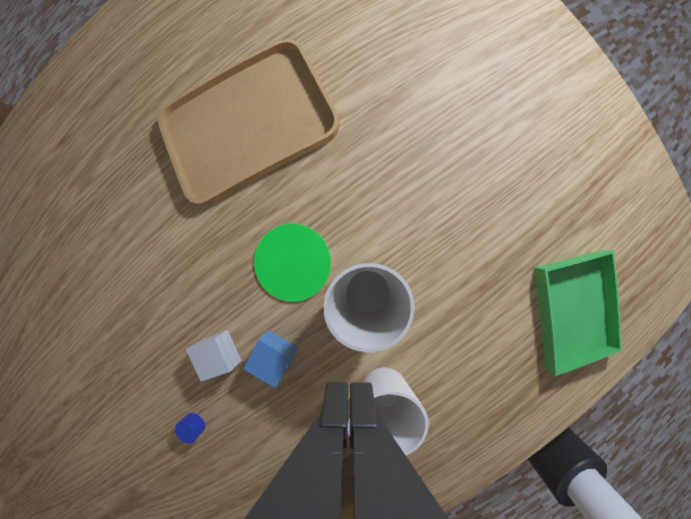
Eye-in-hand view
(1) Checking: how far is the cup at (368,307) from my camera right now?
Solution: 39.4 centimetres
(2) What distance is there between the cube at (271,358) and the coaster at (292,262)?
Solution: 10.6 centimetres
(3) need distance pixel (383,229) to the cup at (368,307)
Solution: 8.6 centimetres
